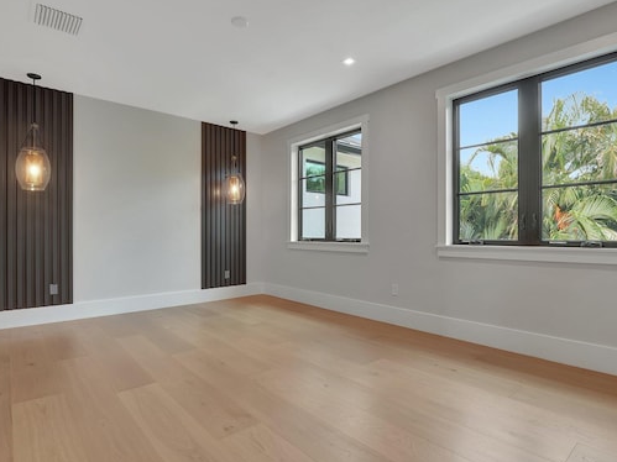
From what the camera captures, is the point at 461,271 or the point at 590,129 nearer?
the point at 590,129

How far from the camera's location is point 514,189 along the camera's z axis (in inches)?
126

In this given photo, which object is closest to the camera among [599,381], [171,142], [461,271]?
[599,381]

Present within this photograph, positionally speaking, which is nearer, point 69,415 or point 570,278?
point 69,415

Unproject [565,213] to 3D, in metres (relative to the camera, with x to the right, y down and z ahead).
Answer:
(2.11, -0.15, 2.92)

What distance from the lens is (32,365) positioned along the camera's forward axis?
2.70 m

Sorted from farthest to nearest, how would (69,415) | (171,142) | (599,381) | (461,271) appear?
1. (171,142)
2. (461,271)
3. (599,381)
4. (69,415)

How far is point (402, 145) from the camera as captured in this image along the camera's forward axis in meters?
3.96

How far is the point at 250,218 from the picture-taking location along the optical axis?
5912 mm

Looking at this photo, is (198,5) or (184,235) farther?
(184,235)

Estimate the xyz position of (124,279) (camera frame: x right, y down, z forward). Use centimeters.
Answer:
(-245, 65, 456)

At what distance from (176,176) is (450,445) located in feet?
15.2

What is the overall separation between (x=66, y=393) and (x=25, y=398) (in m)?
0.22

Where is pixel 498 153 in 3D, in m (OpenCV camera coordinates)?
(1.78, -0.72, 3.33)

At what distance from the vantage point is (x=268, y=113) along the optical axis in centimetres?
496

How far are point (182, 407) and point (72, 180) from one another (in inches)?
136

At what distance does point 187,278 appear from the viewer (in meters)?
5.13

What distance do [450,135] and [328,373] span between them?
2644 mm

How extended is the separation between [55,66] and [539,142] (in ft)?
15.3

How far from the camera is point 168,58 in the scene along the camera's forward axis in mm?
3376

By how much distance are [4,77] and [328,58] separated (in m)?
3.52

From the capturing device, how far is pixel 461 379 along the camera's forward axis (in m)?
2.50

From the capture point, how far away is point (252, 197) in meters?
5.96
